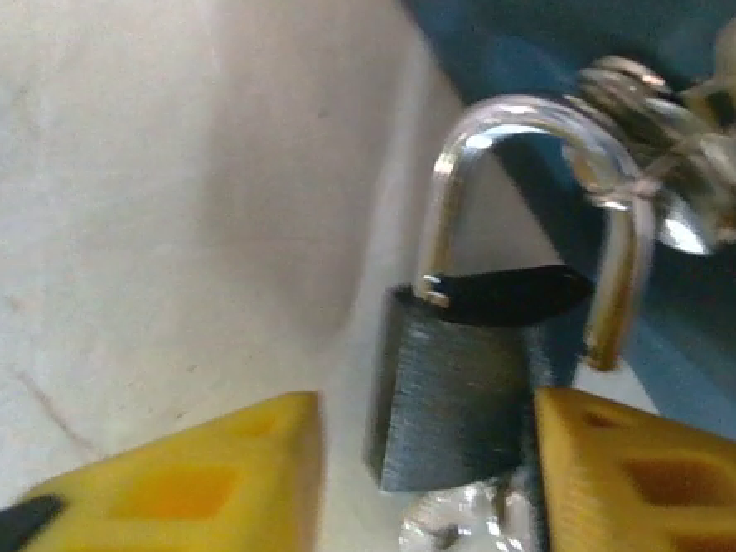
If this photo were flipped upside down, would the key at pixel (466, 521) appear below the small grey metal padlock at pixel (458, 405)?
No
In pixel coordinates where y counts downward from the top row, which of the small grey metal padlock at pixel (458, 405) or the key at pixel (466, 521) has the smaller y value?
The small grey metal padlock
